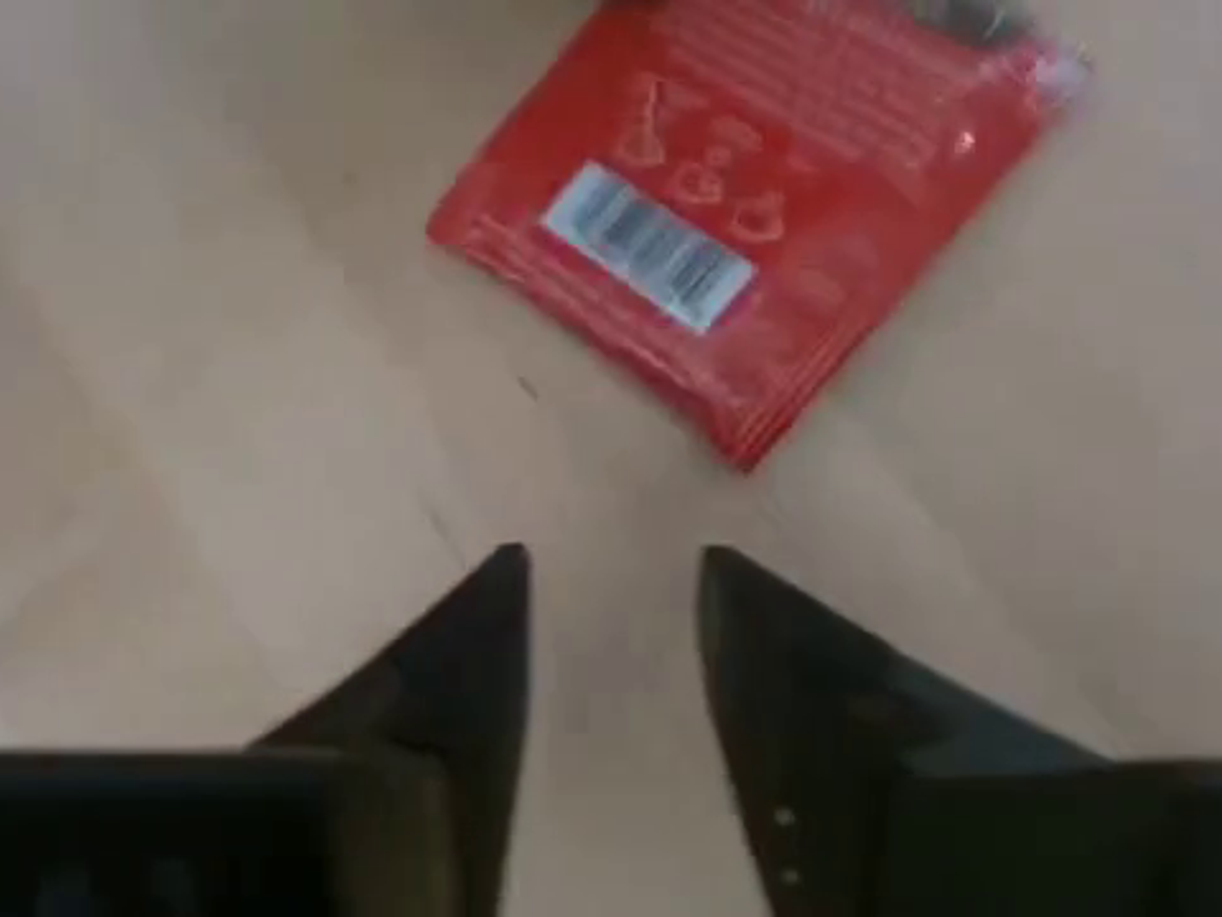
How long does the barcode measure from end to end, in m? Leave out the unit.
0.030
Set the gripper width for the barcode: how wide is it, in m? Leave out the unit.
0.012
